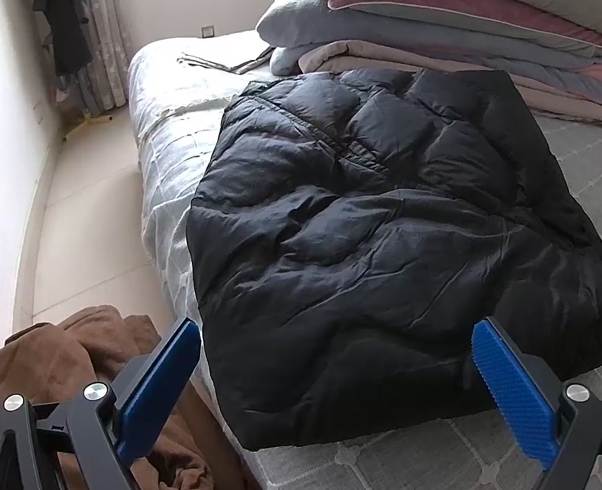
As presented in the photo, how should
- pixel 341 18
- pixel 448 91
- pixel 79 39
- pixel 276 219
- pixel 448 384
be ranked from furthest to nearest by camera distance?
pixel 79 39, pixel 341 18, pixel 448 91, pixel 276 219, pixel 448 384

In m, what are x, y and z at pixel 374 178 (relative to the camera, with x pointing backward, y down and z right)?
(-0.215, -0.043, 0.047)

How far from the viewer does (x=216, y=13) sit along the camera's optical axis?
1778 millimetres

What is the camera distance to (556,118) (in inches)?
20.99

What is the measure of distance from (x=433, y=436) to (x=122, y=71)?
2215 millimetres

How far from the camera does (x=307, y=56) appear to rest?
1.783 feet

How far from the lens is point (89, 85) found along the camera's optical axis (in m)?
1.61

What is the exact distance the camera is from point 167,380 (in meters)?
0.09

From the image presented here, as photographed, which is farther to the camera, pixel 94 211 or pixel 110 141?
pixel 110 141

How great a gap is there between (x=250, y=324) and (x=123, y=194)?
1.17 m

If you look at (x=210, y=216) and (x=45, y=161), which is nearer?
(x=210, y=216)

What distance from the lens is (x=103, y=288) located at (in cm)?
83.5

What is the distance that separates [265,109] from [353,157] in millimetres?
104

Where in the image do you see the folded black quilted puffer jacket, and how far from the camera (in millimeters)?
(380, 224), 184 millimeters

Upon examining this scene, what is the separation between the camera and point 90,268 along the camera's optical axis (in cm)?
89.2

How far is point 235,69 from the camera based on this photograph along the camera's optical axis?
0.71m

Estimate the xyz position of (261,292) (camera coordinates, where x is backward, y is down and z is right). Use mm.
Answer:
(-169, 24, -20)
